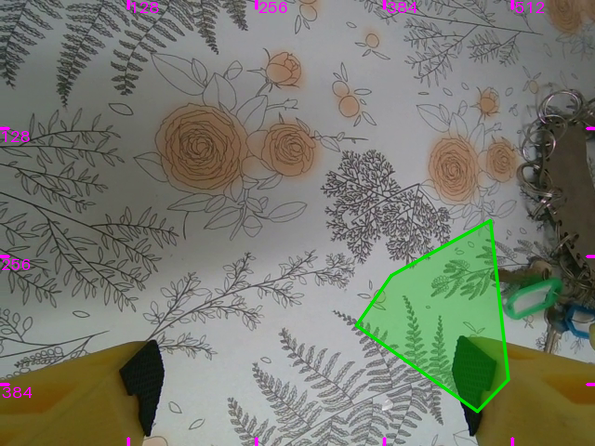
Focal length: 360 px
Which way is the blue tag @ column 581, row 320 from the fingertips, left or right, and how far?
Right: 19.6 centimetres
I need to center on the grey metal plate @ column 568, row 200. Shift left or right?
Right
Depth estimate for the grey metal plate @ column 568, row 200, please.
25.2 centimetres
